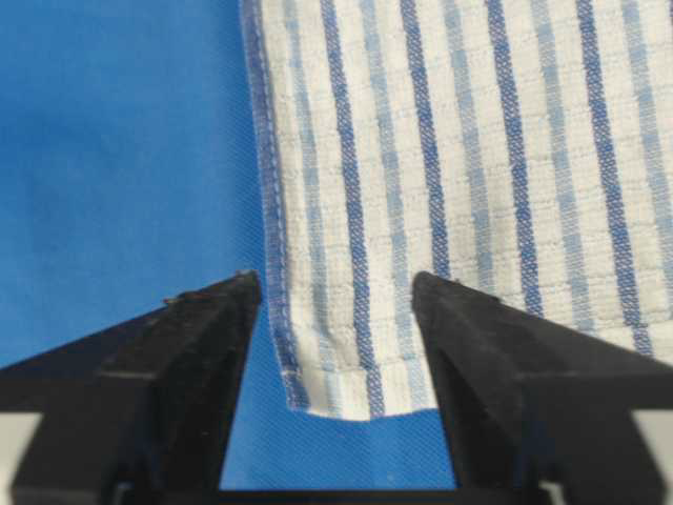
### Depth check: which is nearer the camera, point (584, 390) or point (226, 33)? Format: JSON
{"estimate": "point (584, 390)"}

